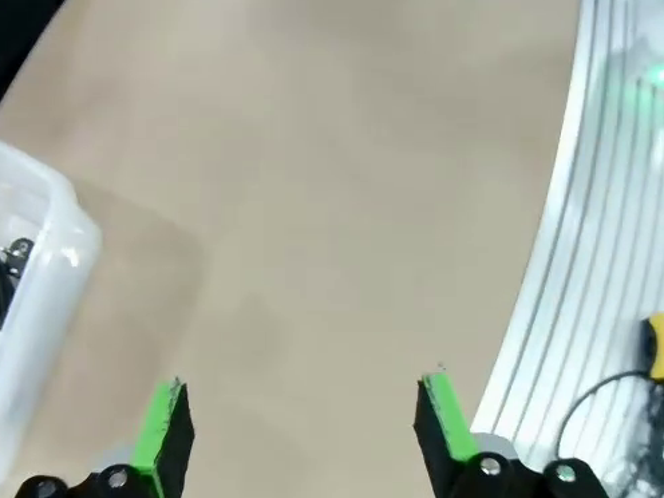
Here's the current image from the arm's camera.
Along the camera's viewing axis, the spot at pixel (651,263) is 57.0 centimetres out.
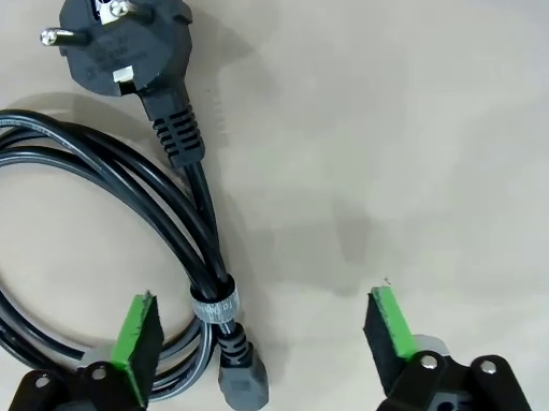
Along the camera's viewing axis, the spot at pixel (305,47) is 12.2 centimetres out.
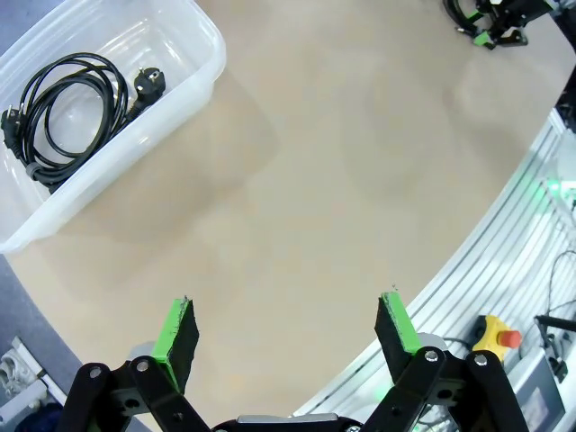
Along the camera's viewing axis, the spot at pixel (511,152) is 45.1 centimetres out.
